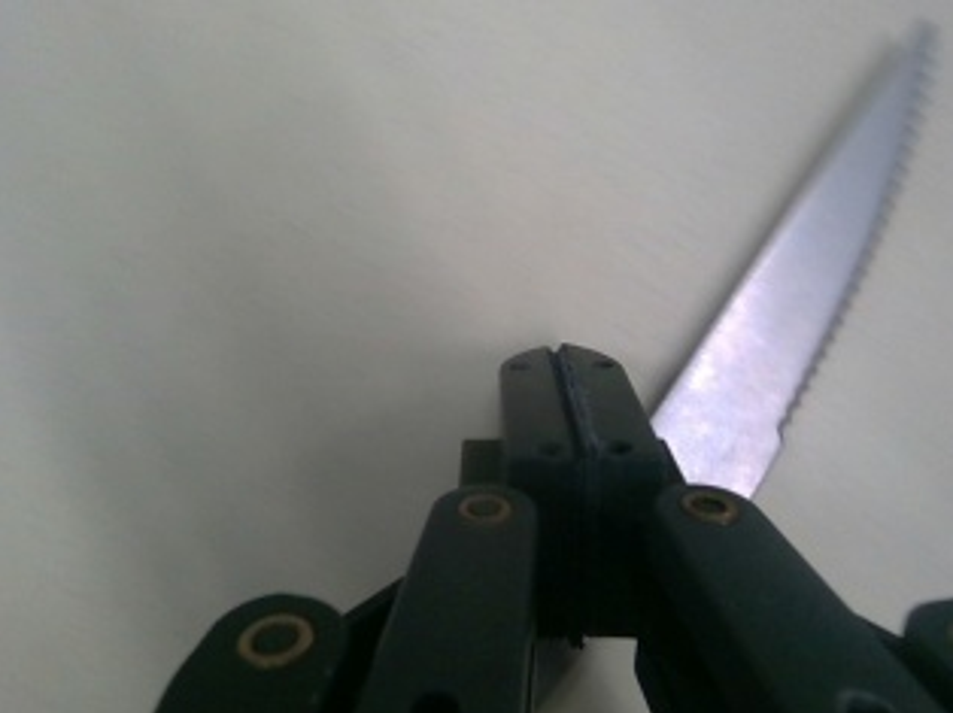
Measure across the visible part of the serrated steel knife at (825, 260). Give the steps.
Actual size ≈ 1.7 cm
Edges: (772, 231), (860, 280)
Apparent size = sqrt((860 - 772)^2 + (280 - 231)^2) = 101 px
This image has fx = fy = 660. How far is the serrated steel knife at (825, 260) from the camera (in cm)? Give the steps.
Depth = focal length * actual size / apparent size = 660 * 1.7 / 101 = 11.1 cm
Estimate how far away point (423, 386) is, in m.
0.115
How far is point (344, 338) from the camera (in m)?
0.116
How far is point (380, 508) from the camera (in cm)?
11.4
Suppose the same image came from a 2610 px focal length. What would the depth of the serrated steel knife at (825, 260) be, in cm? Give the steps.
Depth = focal length * actual size / apparent size = 2610 * 1.7 / 101 = 43.9 cm
